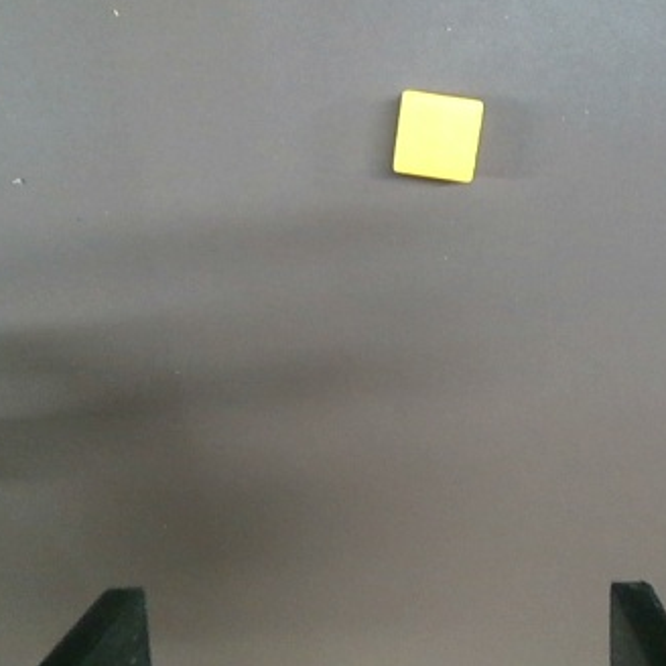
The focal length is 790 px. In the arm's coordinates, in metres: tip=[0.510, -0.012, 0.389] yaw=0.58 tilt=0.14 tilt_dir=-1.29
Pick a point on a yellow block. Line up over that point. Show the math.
Yellow block: at (439, 137)
Spot straight below the gripper: (432, 259)
Offset right in the picture ≈ 0.006 m
Offset up in the picture ≈ 0.084 m
Picture right, in the arm's axes = (cos(yaw), sin(yaw)) = (cos(0.58), sin(0.58)) = (0.836, 0.548)
Picture up, in the arm's axes = (-sin(yaw), cos(yaw)) = (-0.548, 0.836)
Move = offset right × picture right + offset up × picture up = 0.006 × (0.836, 0.548) + 0.084 × (-0.548, 0.836) = (-0.041, 0.074) m
Target = tip + move = (0.510, -0.012) + (-0.041, 0.074) = (0.469, 0.062) m
Distance to move = √((-0.041)² + 0.074²) = 0.085 m
Lined up to begin with (within 0.02 m)? 0.085 ≥ 0.02, so no
